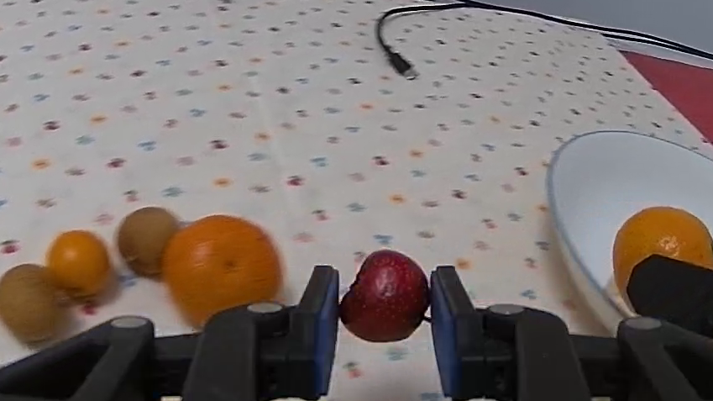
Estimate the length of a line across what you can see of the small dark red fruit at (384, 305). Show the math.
Physical size ≈ 2.3 cm
Opposite edges: (364, 340), (411, 259)
Size in the image = √((411 − 364)² + (340 − 259)²) = 94 px
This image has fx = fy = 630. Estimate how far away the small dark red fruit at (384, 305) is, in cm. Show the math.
Depth = focal length × physical size / size in the image = 630 × 2.3 / 94 = 15.4 cm
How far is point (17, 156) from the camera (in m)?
0.256
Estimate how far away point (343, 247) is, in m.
0.273
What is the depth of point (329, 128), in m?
0.351
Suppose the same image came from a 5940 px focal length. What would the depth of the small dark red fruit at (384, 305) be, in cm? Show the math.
Depth = focal length × physical size / size in the image = 5940 × 2.3 / 94 = 145.3 cm
